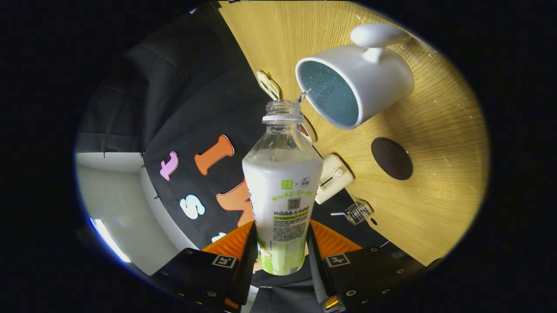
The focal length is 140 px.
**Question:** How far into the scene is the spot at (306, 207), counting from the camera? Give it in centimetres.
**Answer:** 9.6 cm

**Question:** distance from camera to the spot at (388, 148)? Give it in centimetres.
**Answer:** 18.8 cm

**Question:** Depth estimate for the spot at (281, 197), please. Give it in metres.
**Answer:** 0.086 m

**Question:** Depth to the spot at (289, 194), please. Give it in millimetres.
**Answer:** 86 mm

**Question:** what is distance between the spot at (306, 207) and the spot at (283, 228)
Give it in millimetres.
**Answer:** 25 mm

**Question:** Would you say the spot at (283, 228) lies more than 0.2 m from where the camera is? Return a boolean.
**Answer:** false

